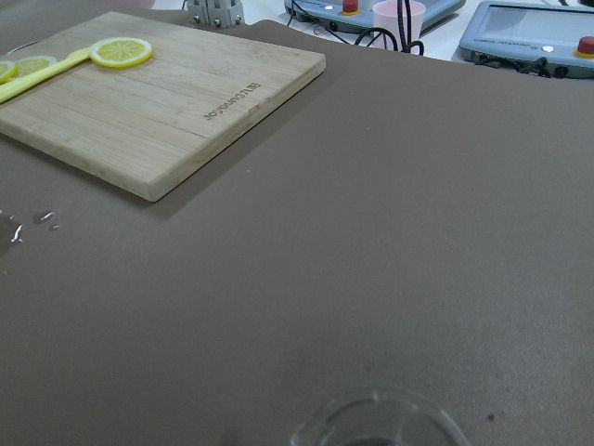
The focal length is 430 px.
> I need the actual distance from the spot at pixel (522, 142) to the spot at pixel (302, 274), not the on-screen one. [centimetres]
~21.0 cm
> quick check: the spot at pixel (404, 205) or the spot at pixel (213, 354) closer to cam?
The spot at pixel (213, 354)
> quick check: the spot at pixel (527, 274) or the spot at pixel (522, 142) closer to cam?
The spot at pixel (527, 274)
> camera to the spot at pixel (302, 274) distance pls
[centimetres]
~24.6 cm
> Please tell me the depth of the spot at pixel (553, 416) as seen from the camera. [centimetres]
~18.2 cm
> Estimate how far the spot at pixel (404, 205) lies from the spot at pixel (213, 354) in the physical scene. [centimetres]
~15.3 cm
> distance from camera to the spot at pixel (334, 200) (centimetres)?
~29.2 cm
